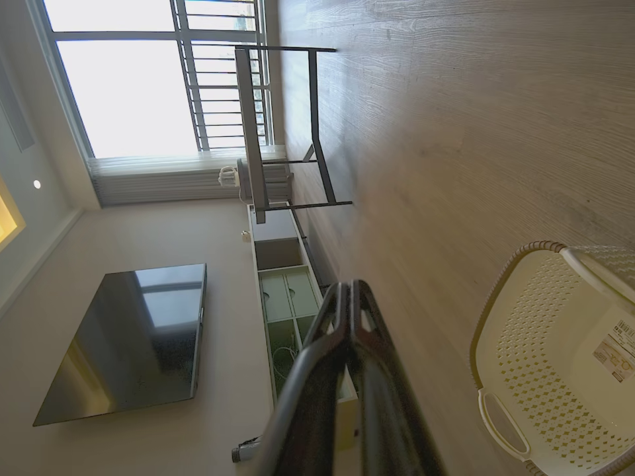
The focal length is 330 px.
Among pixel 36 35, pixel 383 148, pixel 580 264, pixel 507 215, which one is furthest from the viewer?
pixel 36 35

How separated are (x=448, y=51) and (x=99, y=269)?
300.2 cm

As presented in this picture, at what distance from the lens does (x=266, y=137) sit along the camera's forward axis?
371.9cm

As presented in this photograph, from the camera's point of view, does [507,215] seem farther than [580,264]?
Yes

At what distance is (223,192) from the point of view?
390.3cm

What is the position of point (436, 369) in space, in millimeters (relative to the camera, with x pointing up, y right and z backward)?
(-394, 356, -951)

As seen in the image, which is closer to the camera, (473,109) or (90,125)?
(473,109)

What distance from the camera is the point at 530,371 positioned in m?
0.505

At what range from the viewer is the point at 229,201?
12.729ft

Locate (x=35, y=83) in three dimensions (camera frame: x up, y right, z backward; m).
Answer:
(1.388, -2.530, -3.054)

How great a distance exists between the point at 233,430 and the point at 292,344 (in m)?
0.500

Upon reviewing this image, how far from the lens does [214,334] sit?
2207 mm

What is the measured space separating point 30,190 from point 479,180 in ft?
12.381

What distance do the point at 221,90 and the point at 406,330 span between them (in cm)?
343.1

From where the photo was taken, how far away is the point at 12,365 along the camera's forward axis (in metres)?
2.004

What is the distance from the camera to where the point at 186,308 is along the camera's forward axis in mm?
2270

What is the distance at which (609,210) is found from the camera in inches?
16.27

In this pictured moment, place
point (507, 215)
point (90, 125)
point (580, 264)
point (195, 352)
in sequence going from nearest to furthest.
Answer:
point (580, 264) → point (507, 215) → point (195, 352) → point (90, 125)

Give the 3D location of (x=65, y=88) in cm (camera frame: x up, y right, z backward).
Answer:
(145.9, -245.4, -333.0)

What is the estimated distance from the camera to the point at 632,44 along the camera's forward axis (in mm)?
358

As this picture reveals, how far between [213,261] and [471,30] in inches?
103.26

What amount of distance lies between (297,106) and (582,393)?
2.696m
